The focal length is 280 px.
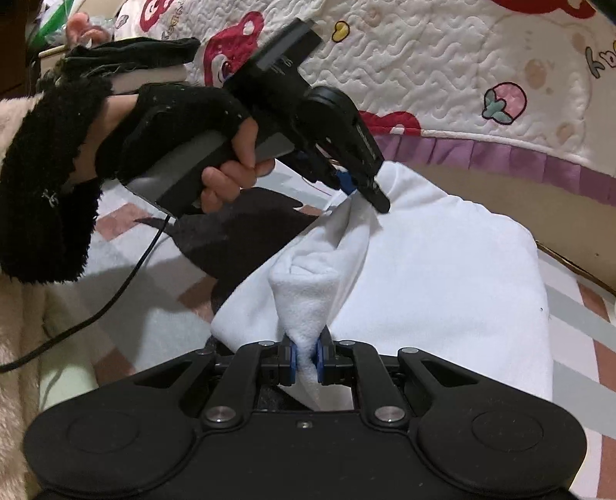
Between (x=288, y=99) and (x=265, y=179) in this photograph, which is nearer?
(x=288, y=99)

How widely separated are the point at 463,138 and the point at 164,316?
1.442ft

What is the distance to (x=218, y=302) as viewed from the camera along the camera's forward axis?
0.223m

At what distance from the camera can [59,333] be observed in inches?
6.79

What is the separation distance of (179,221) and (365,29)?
0.411m

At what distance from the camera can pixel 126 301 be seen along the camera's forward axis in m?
0.213

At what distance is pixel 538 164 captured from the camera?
289mm

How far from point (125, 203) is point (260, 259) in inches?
9.34

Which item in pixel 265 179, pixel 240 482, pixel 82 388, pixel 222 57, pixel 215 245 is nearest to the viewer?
pixel 240 482

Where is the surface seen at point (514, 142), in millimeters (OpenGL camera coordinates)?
(300, 178, -301)

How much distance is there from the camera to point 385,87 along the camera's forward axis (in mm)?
377

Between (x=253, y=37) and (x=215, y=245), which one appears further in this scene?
(x=253, y=37)

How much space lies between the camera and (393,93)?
37.7 cm

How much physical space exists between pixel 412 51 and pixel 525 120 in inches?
7.68

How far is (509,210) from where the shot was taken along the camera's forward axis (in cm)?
35.9

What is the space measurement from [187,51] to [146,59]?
0.081 metres

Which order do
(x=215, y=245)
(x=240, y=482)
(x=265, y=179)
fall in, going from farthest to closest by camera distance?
(x=265, y=179)
(x=215, y=245)
(x=240, y=482)

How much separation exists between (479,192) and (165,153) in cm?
42.4

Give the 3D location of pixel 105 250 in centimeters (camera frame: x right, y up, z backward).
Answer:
(-21.8, 1.9, -26.3)

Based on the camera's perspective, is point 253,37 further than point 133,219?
Yes

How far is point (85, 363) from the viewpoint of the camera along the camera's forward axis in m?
0.160

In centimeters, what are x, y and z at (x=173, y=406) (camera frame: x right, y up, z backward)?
(-3.0, -3.2, -5.6)

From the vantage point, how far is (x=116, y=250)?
0.264 m
